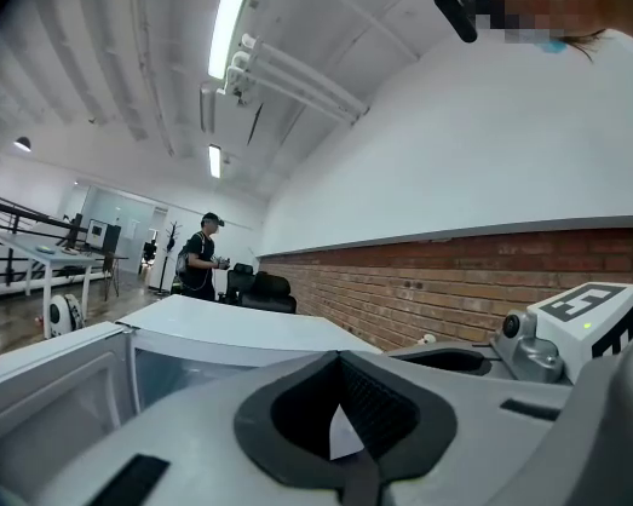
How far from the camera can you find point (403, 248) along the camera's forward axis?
982 millimetres

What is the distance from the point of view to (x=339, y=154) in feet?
6.010

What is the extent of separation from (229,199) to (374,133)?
14.218ft

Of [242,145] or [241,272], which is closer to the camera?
[242,145]

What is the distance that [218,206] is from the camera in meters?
4.500

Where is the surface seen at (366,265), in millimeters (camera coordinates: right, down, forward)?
(341, 87, 1225)

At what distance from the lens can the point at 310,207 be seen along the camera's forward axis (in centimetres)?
210.9

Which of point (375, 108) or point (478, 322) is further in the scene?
point (375, 108)

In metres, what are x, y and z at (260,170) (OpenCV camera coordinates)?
(-1.214, -1.786, 3.735)

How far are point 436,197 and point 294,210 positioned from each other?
2.135 m

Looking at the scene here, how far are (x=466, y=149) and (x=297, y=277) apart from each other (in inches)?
80.11

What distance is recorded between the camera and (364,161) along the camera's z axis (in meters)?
1.347

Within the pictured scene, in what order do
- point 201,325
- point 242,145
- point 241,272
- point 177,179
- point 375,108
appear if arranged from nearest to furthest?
point 201,325 < point 375,108 < point 242,145 < point 241,272 < point 177,179

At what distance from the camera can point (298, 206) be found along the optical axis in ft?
8.402

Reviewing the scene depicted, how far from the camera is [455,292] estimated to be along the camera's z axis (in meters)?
0.659

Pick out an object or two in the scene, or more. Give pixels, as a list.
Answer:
- dark hollow (335, 363)

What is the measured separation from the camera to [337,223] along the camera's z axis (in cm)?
147.5

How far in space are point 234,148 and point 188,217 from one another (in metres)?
2.398
